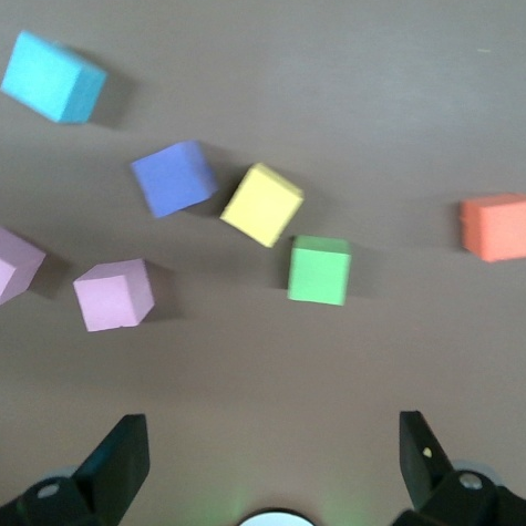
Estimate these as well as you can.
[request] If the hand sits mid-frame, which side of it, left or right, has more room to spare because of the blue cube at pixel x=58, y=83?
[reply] Right
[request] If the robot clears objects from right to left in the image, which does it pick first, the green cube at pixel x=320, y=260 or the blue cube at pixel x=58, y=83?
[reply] The green cube
